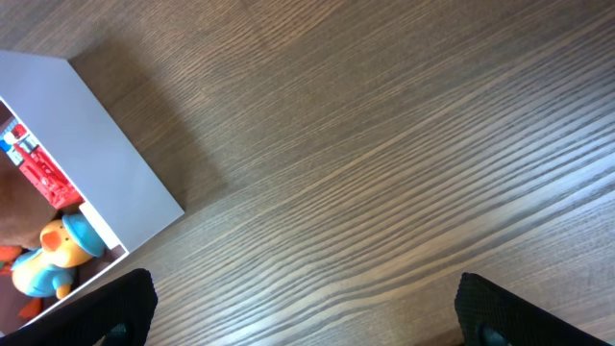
you're the gripper. is the brown plush less than 40 cm from your fingertips? (yes/no)
Answer: Yes
